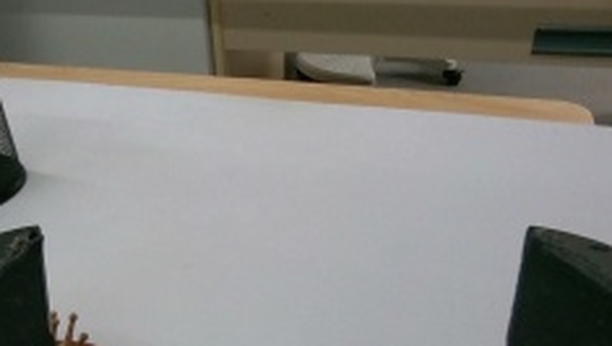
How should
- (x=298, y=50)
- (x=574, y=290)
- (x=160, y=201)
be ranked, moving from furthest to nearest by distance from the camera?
(x=298, y=50), (x=160, y=201), (x=574, y=290)

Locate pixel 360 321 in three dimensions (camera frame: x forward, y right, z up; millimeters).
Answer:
(249, 23, -65)

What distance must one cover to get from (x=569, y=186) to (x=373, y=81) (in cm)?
171.2

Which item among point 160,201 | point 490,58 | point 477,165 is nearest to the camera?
point 160,201

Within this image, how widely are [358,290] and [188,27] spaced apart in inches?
56.39

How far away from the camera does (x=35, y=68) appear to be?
0.63 m

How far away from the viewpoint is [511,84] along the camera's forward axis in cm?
214.9

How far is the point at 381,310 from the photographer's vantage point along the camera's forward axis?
0.26 metres

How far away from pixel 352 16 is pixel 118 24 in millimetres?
680

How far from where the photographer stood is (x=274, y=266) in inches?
11.15

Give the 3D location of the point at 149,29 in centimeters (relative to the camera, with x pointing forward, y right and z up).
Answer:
(161.7, -45.1, 41.1)

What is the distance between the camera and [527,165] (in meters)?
0.37

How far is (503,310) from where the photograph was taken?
0.26 metres

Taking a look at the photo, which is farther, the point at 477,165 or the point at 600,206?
the point at 477,165

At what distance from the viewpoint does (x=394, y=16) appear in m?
1.46

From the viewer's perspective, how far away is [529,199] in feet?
1.11

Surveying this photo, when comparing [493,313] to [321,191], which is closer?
[493,313]

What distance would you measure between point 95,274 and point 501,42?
1.33 m

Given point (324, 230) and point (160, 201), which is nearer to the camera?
point (324, 230)

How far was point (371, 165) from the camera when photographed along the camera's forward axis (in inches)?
14.82

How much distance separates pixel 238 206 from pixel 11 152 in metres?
0.15

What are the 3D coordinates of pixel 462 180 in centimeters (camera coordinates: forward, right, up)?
(35.6, 9.2, -0.6)

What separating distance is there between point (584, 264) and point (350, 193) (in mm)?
259
